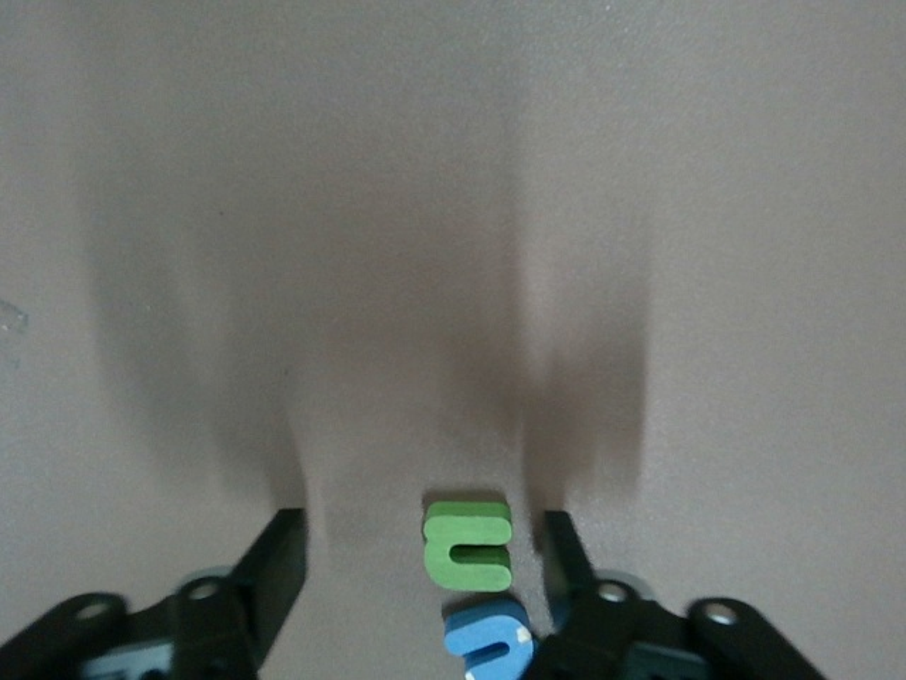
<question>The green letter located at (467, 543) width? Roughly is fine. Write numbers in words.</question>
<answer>One inch.</answer>
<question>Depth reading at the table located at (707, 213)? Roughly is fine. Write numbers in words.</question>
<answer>Five inches.</answer>
